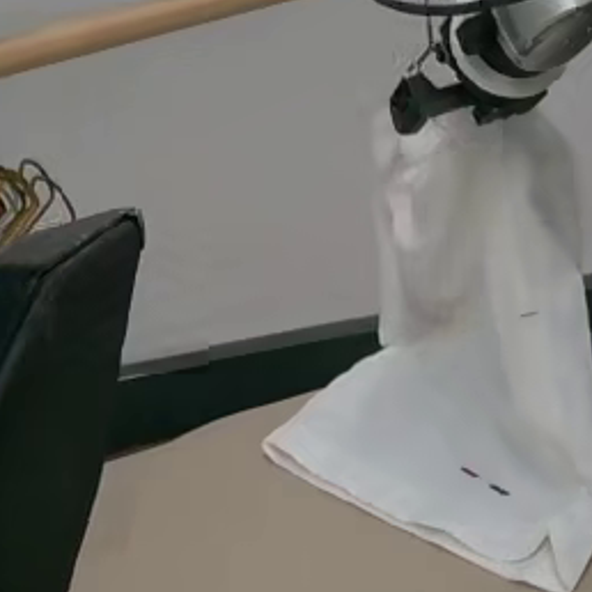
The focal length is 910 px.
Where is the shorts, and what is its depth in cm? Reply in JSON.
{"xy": [483, 306], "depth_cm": 58.8}
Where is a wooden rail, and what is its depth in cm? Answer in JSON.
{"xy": [193, 8], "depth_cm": 66.4}
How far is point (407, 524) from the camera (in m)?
0.504
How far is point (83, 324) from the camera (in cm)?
8.3
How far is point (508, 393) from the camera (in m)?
0.557
